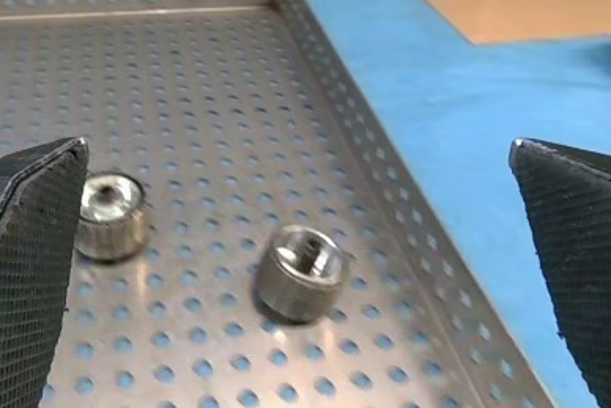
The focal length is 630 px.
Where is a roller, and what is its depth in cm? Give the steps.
Pixel: (303, 270)
Endpoints: (279, 318), (321, 232)
Apparent size = √((321 - 279)² + (318 - 232)²) = 96 px
Physical size ≈ 3.9 cm
Distance = focal length × physical size / apparent size = 630 × 3.9 / 96 = 25.6 cm
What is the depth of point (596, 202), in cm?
7.9
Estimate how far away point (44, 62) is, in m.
0.42
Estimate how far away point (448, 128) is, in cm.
38.2
